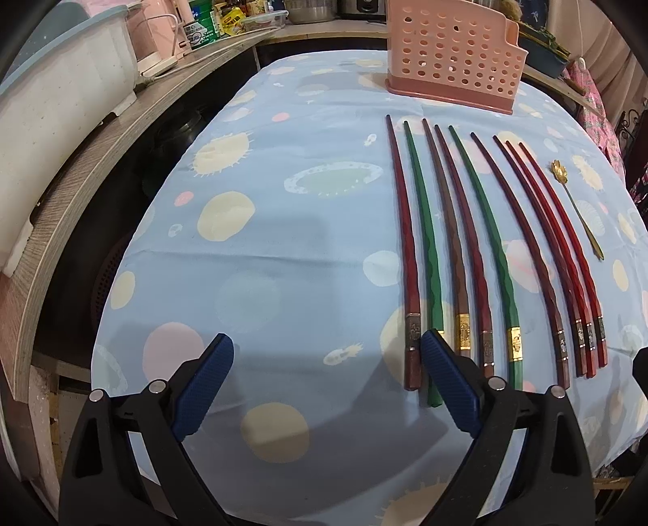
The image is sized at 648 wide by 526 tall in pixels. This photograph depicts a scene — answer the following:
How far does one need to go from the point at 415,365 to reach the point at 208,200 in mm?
189

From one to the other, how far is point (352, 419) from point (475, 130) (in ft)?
0.924

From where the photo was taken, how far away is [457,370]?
0.252ft

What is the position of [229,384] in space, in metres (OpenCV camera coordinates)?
(-0.051, 0.066, 0.115)

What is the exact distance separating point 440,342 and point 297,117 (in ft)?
0.808

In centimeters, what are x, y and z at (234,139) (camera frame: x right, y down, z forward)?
(-9.5, -12.9, 22.6)

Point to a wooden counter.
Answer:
(81, 194)

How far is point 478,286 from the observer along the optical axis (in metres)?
0.127

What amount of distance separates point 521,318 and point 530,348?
0.020 metres

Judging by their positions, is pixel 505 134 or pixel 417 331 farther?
pixel 505 134

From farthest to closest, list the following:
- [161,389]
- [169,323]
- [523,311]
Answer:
1. [169,323]
2. [523,311]
3. [161,389]

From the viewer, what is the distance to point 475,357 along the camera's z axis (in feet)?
0.360

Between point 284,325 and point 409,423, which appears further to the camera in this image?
point 284,325

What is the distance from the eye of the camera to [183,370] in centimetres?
7.8

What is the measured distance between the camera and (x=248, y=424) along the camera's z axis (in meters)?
0.104

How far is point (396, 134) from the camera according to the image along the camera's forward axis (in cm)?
20.3

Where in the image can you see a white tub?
(61, 93)

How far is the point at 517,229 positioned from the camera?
14.4 cm

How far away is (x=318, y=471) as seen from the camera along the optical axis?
89 mm

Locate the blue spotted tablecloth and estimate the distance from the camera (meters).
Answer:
[263, 263], 0.150 meters
